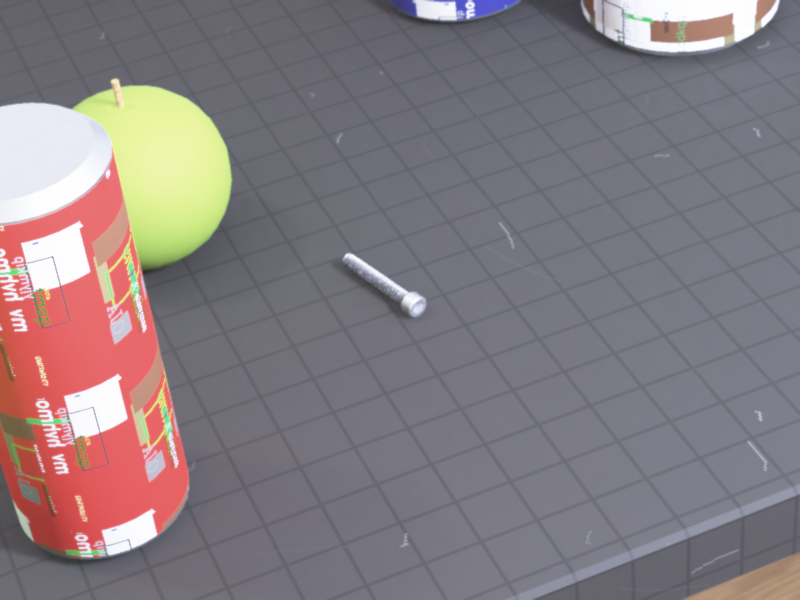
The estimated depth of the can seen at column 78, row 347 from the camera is 20 inches.
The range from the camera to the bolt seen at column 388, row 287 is 25 inches.
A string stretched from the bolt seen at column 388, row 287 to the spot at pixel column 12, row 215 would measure 7 inches.
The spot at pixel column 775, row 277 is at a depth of 25 inches.
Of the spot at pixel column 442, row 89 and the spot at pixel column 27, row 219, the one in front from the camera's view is the spot at pixel column 27, row 219.
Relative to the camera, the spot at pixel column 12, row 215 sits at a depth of 19 inches.
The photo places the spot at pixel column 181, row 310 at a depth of 26 inches.
